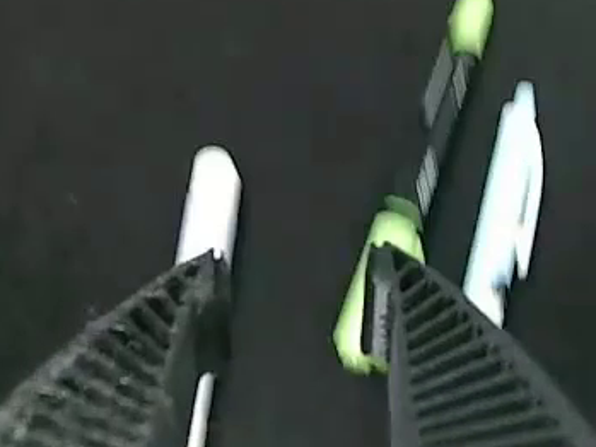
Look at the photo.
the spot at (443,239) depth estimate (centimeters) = 23.1
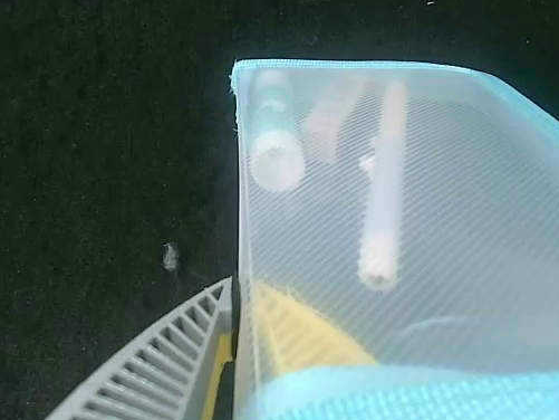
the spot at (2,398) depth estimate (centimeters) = 23.4
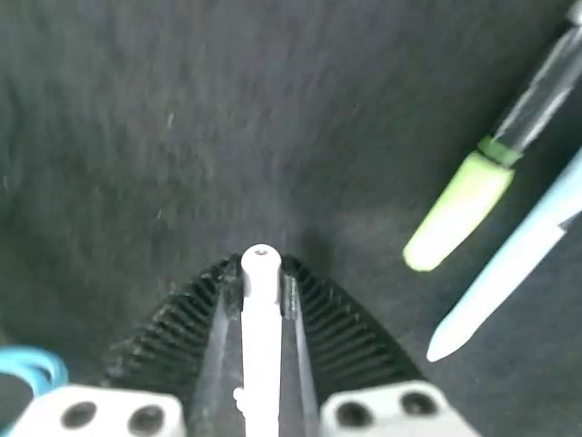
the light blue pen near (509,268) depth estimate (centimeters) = 13.9
